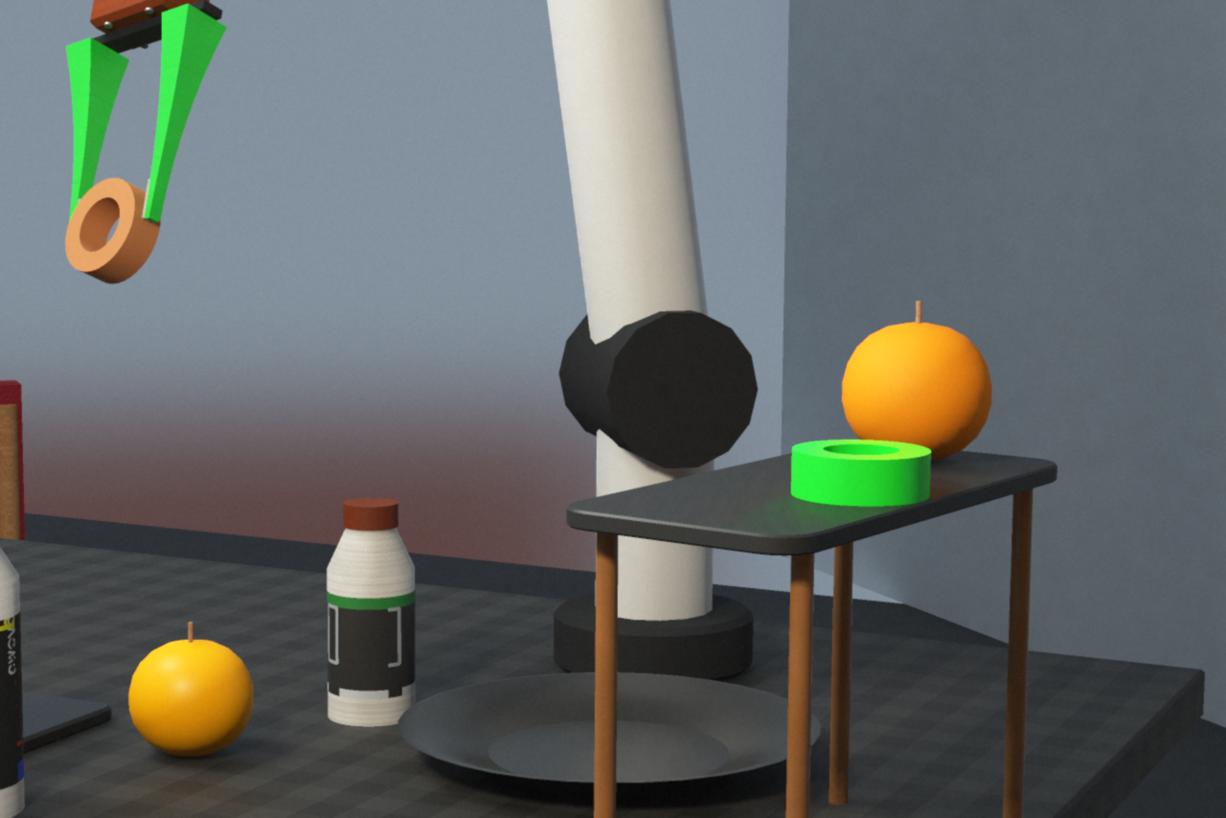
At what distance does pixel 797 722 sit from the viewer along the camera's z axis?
91.6 centimetres

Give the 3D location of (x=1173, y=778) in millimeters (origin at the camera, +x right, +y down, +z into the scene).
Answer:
(1025, 675, 4321)

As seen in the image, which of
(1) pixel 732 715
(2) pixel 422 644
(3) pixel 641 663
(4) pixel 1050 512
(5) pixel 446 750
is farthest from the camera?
(4) pixel 1050 512

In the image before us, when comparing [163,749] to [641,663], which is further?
[641,663]

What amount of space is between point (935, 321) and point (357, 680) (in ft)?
14.64

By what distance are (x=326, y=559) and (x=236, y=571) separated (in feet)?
15.26

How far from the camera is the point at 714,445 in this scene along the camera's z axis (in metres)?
1.36

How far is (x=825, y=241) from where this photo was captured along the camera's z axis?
20.065 feet

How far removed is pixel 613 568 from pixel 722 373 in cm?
41.2

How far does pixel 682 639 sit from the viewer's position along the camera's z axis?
1362 millimetres

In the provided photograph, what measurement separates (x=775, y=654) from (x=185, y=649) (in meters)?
0.41

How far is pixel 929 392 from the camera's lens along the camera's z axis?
3.432ft

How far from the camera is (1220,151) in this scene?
461.6 cm

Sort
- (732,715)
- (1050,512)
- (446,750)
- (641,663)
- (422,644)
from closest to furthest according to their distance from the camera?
(446,750) → (732,715) → (641,663) → (422,644) → (1050,512)

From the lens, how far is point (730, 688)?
1292 millimetres

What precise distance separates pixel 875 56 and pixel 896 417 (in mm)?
4891

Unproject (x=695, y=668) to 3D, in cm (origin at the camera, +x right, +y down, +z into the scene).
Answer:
(4.8, 15.0, 136.7)

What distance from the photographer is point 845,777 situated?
114.1 centimetres

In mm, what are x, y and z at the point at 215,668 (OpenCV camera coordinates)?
(-201, 131, 1198)

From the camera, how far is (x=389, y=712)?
4.196 feet

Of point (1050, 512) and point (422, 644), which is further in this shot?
point (1050, 512)

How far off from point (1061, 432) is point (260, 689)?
13.078ft
